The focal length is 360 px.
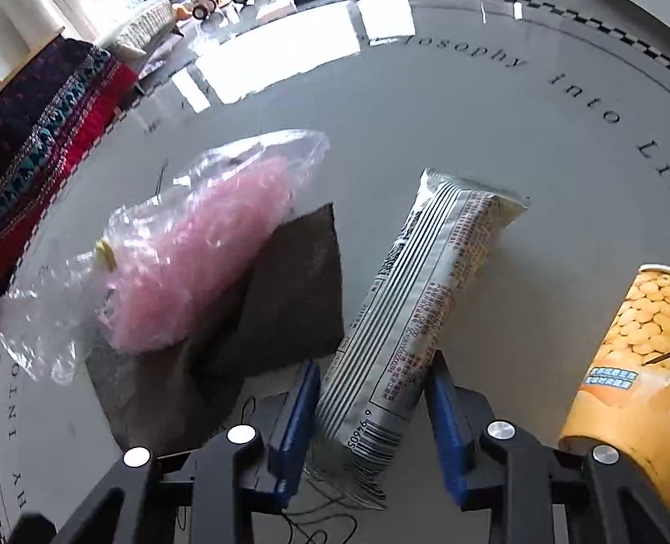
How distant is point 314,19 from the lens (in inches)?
12.35

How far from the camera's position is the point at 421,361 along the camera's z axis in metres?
0.097

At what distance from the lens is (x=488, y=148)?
15.9 cm

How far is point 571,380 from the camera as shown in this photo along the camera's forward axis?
102mm

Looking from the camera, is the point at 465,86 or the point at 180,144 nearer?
the point at 465,86

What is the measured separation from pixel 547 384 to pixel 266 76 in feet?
0.983

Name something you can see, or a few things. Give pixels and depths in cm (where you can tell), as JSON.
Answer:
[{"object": "round grey bench", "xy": [575, 163], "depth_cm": 13.9}, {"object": "loose black thread", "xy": [307, 536]}, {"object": "dark grey cloth", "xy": [278, 303], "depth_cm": 12.8}, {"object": "long striped snack wrapper", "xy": [418, 303], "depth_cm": 10.2}]

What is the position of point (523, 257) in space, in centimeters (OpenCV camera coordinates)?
(7.5, -0.6, 12.9)

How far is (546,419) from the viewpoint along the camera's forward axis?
0.324 feet

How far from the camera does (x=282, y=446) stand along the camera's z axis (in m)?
0.075

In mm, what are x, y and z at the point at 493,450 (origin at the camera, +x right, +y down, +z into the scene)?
(34, 40, 66)

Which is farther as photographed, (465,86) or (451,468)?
(465,86)

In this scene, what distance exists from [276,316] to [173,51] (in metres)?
2.613

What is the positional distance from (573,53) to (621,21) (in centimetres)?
11.0

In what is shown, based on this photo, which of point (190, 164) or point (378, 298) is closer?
point (378, 298)

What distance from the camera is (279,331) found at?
0.130 meters

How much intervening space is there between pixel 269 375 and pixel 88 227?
0.831ft

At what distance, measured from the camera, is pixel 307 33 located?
0.297 meters
